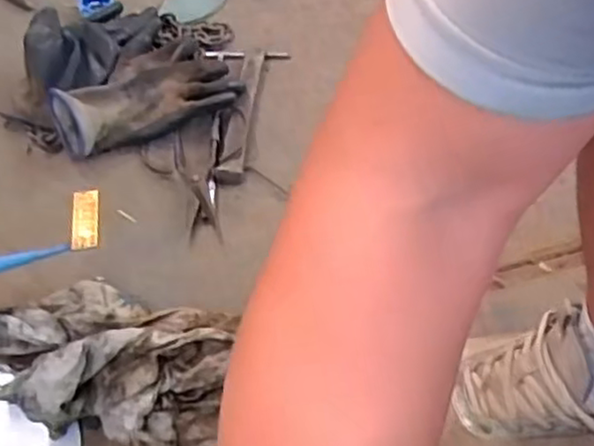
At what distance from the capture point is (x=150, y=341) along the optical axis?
21.90 inches

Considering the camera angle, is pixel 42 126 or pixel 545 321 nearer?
pixel 545 321

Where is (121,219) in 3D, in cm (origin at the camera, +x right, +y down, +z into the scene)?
(-19.0, -0.5, 74.9)

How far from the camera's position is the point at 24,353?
621 millimetres

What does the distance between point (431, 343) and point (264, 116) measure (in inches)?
24.19

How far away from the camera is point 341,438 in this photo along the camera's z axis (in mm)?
251

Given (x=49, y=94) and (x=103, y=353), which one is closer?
(x=103, y=353)

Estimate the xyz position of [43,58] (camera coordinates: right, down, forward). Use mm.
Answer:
(-308, -201, 829)

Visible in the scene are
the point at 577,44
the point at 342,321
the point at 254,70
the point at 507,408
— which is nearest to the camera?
the point at 577,44

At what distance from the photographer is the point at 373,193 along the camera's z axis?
227 millimetres

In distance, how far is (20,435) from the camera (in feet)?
1.927

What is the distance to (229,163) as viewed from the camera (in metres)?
0.769

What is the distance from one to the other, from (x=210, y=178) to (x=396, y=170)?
21.68 inches

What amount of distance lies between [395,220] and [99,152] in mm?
631

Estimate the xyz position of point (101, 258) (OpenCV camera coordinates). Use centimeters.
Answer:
(-20.0, 3.5, 71.5)

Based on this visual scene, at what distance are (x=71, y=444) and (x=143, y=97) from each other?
399 millimetres

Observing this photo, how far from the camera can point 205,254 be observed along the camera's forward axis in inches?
27.76

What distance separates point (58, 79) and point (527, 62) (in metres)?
0.753

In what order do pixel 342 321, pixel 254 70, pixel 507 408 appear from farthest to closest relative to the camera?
1. pixel 254 70
2. pixel 507 408
3. pixel 342 321

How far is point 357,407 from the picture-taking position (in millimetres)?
248

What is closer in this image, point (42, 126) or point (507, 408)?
point (507, 408)

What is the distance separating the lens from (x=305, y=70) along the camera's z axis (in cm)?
91.2

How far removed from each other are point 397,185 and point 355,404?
0.082 metres
